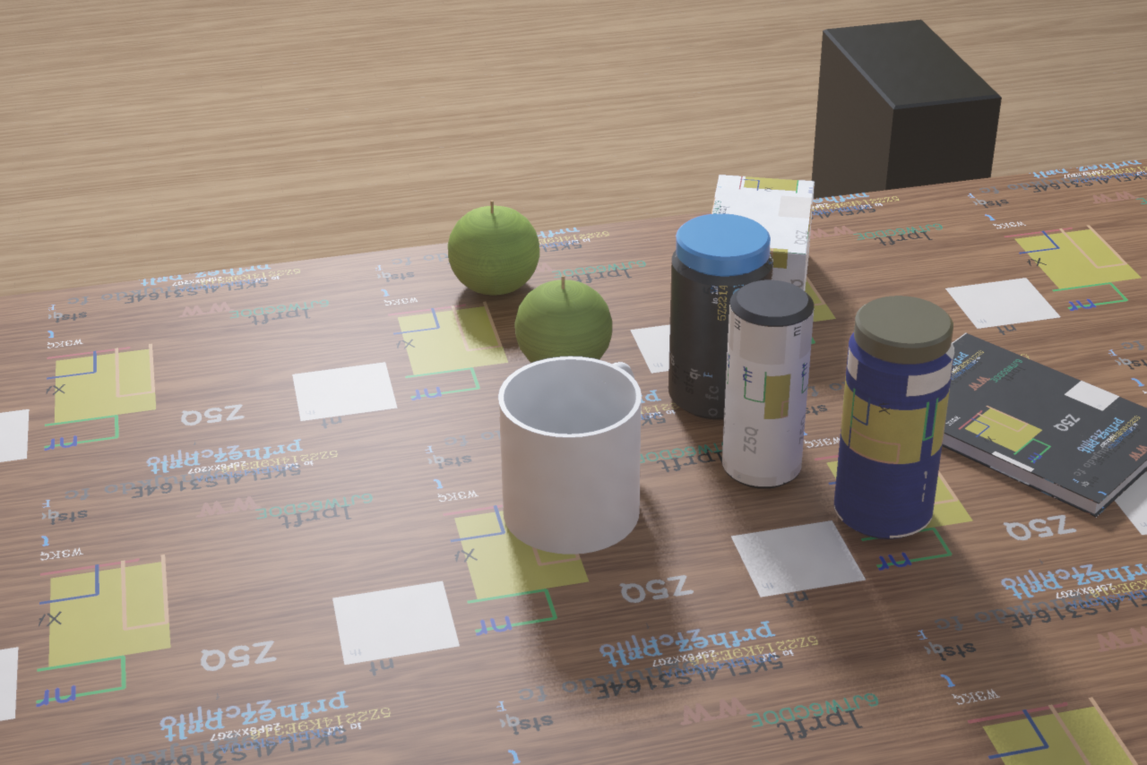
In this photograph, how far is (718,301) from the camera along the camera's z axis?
1170 mm

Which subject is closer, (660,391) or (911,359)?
(911,359)

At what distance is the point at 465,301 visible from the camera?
136.6 centimetres

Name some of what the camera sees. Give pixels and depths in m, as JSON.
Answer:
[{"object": "jar", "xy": [893, 416], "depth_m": 1.059}, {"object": "can", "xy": [766, 382], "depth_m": 1.112}]

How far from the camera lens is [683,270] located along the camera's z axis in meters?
1.176

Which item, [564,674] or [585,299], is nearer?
[564,674]

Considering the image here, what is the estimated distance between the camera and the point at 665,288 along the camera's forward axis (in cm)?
137.9

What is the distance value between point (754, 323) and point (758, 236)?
106 mm

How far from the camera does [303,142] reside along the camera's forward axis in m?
3.261

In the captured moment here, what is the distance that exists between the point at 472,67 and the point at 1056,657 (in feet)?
8.788

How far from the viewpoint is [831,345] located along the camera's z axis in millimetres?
1309

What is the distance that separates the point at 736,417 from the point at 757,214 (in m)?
0.253

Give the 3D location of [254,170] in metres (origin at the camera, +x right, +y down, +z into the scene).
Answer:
(-0.576, -0.382, 3.169)

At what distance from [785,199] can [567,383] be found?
310 mm

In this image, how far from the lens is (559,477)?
1.076 m

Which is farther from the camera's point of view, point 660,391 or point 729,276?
point 660,391

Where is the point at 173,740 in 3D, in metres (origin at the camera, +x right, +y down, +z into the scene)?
(-0.223, 0.199, 0.978)

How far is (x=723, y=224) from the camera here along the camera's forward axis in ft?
3.911
